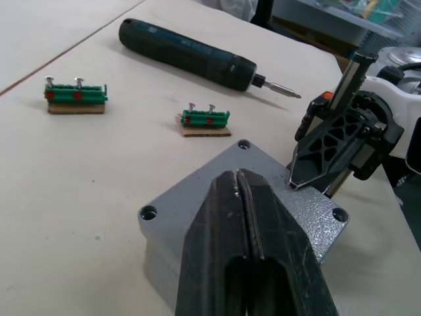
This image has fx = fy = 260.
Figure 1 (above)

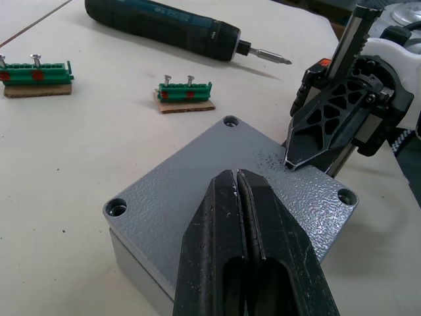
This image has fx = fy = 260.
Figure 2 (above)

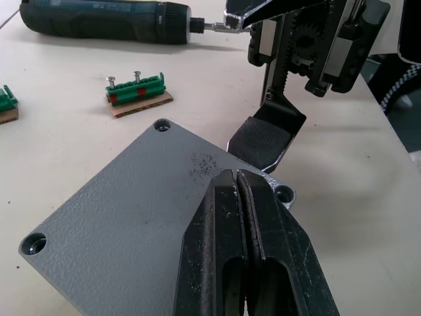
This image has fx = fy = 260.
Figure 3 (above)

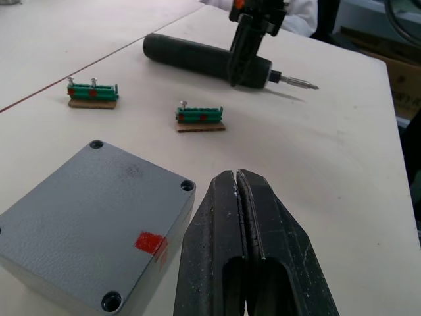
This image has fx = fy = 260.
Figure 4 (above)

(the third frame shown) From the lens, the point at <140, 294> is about 3 inches away.
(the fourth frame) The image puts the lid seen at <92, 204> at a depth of 5 inches.
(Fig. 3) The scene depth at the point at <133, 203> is 4 inches.
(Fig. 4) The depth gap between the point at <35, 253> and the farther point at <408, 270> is 3 inches.
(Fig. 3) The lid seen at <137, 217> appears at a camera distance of 4 inches.
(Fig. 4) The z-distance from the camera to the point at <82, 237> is 5 inches.
